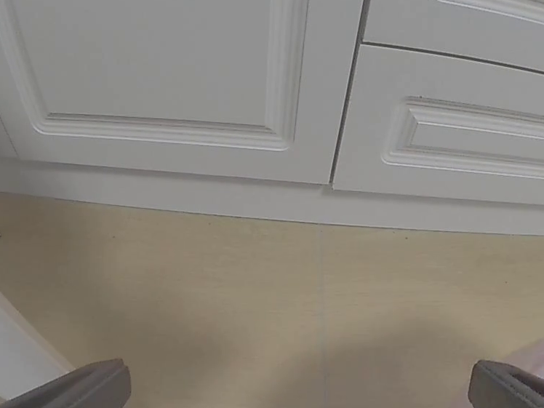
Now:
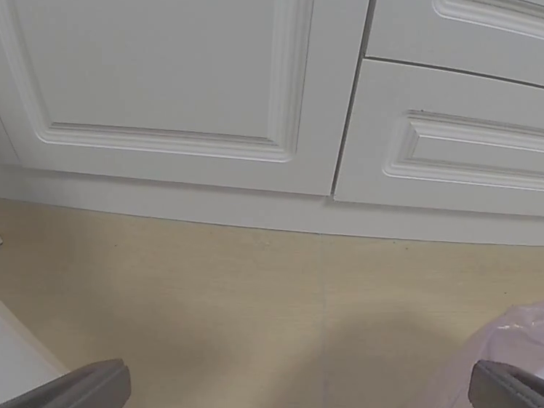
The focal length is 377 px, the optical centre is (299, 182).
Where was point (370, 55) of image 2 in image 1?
[368, 41]
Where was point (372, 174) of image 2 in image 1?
[371, 162]
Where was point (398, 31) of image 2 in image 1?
[396, 16]
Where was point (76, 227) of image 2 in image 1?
[74, 220]
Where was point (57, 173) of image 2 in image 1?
[54, 166]
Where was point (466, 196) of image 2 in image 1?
[466, 184]
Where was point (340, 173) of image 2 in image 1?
[338, 161]
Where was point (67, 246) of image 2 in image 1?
[65, 239]
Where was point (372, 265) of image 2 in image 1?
[372, 255]
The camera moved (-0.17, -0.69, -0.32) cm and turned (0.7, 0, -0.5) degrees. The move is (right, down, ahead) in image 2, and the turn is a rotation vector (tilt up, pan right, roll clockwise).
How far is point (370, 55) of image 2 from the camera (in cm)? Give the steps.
In image 1: (368, 41)
Lens distortion: too large to triangulate
Estimated depth ≈ 31.5 cm
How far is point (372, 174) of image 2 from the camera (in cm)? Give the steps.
In image 1: (371, 162)
Lens distortion: small
With the camera's turn undone = (371, 162) rotated by (-0.7, 0, 0.5) degrees = (371, 167)
Disparity in y = 167 − 174 = -7 px, too small to triangulate
Estimated depth ≈ 41.2 cm
